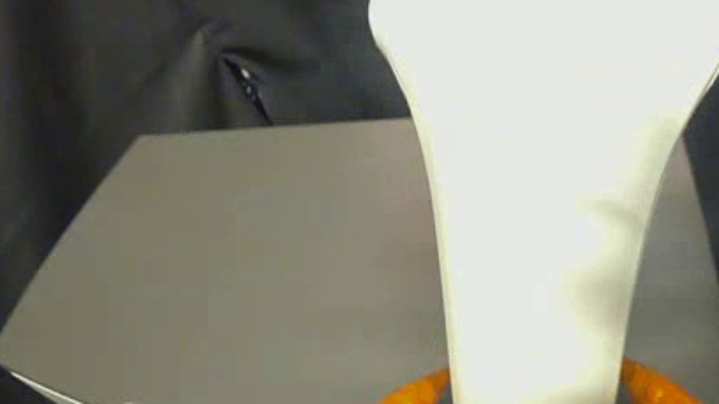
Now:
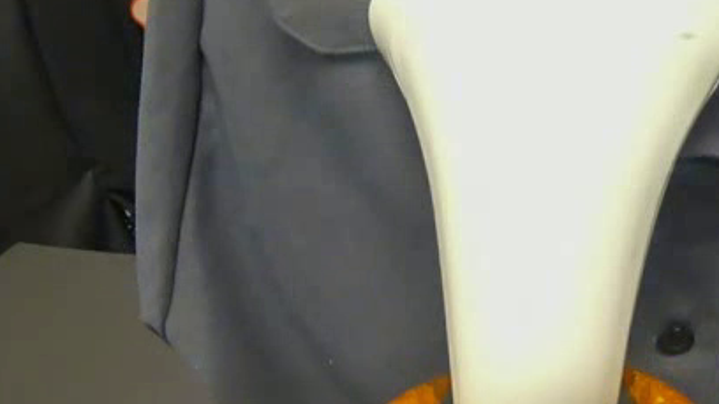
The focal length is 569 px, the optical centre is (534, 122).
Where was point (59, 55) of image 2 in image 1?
out of view
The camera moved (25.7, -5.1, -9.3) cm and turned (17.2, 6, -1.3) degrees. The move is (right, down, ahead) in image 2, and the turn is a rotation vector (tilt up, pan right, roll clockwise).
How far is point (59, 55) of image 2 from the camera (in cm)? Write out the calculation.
In image 1: out of view, so can't triangulate
Depth by eye ≈ 81.9 cm
